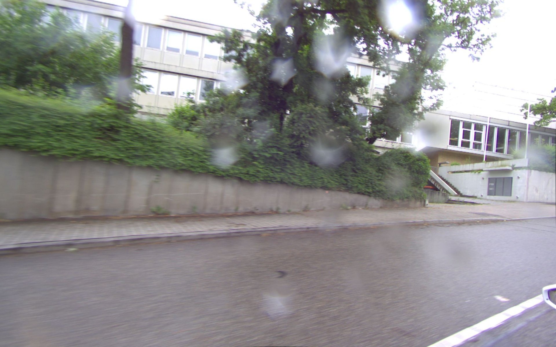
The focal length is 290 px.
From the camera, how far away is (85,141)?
22.1 ft

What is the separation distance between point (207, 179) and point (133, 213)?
6.83 feet

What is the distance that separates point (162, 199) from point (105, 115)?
2561 mm

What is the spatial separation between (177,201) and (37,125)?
11.3ft

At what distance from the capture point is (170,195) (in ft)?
25.3

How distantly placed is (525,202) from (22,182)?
82.2 ft

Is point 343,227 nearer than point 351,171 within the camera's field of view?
Yes

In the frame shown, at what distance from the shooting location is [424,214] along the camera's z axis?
1048 centimetres

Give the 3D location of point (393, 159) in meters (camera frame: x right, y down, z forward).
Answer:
(5.65, -0.76, 14.24)

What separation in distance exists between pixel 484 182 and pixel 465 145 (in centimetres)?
923

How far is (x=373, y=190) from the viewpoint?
12364 mm

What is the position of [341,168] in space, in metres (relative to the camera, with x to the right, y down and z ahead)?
(2.54, -0.27, 11.79)

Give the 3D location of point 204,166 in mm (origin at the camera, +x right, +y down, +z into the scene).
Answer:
(-2165, -243, 8160)

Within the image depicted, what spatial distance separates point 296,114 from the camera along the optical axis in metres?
10.1

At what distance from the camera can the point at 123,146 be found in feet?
23.4

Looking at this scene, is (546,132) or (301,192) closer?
(301,192)

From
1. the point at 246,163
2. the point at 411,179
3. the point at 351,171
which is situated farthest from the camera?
the point at 411,179

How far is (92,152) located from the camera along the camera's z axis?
22.0ft

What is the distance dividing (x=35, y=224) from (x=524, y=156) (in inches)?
1160

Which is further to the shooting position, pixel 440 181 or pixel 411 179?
pixel 440 181

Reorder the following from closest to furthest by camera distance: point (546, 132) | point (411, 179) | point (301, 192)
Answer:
1. point (301, 192)
2. point (411, 179)
3. point (546, 132)

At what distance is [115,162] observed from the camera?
6980mm

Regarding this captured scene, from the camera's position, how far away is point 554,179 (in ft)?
74.6
